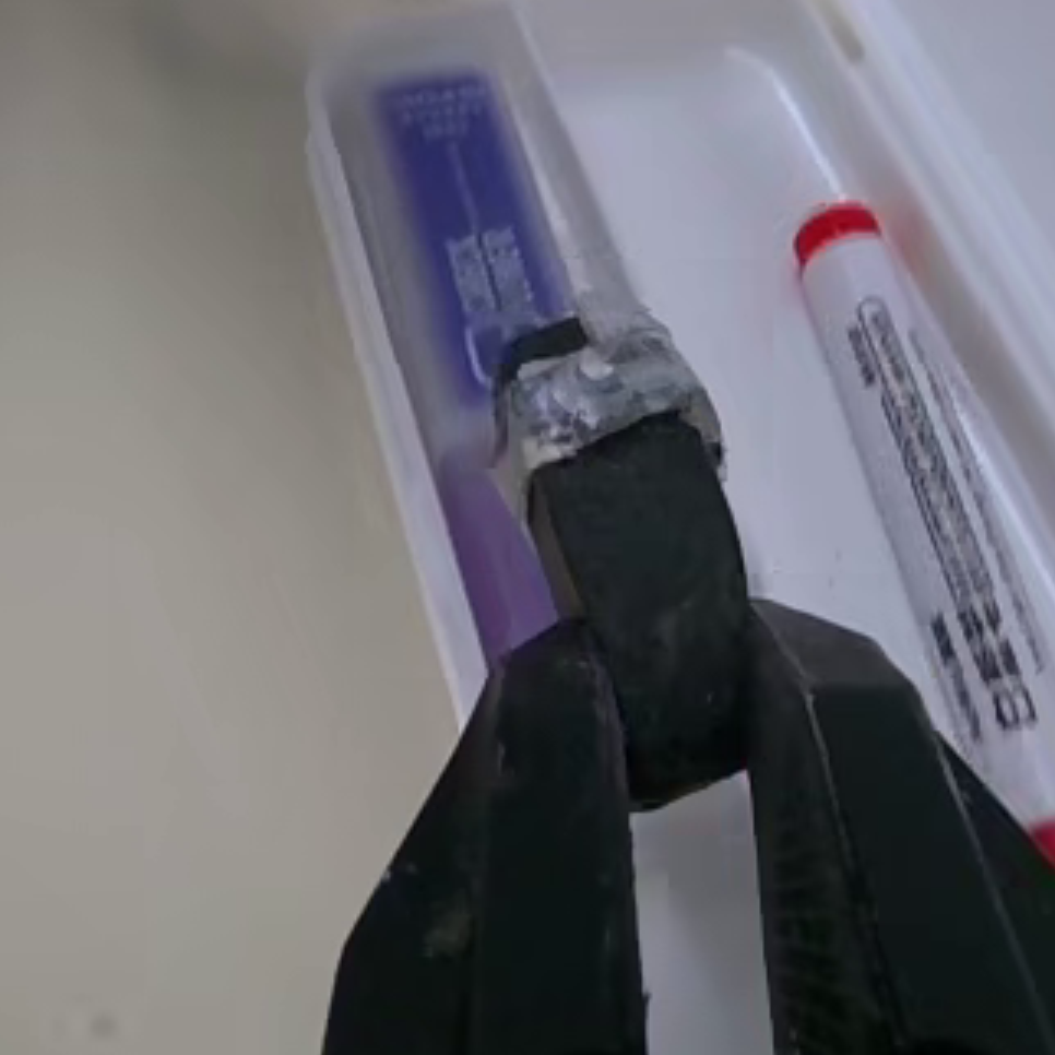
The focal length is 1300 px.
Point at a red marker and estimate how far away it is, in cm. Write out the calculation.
Position in the image: (1010, 719)
Edges: (936, 677), (1040, 638)
Span in pixels = sqrt((1040 - 936)^2 + (677 - 638)^2) = 111 px
Actual span ≈ 1.4 cm
Depth = focal length * actual span / span in pixels = 1300 * 1.4 / 111 = 16.4 cm
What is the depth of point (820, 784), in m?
0.073
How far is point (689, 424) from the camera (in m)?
0.105
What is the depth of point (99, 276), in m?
0.206
